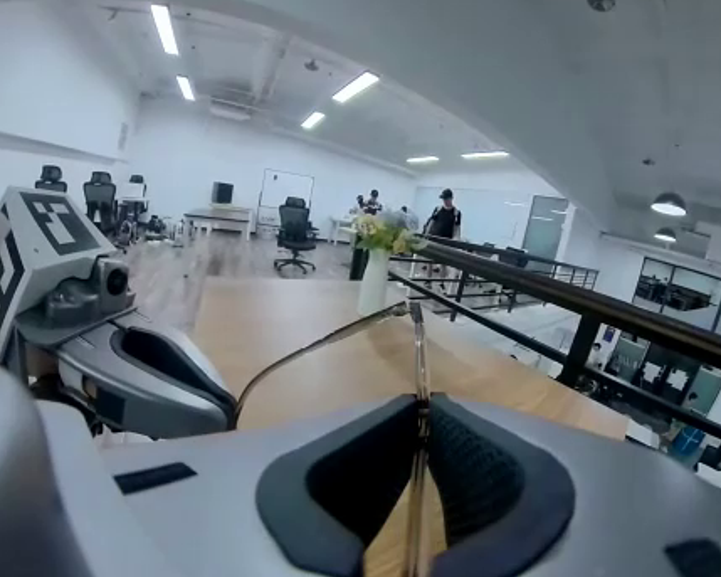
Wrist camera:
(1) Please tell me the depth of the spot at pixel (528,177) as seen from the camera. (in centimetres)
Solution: Approx. 417.9 cm
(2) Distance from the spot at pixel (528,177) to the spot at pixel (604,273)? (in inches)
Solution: Approx. 118.4 in
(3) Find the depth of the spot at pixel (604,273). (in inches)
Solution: Approx. 164.6 in
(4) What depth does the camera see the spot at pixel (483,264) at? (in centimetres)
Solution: Approx. 87.6 cm
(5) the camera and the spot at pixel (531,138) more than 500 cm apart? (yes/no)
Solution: No
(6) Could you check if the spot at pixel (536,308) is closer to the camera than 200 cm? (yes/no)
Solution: No
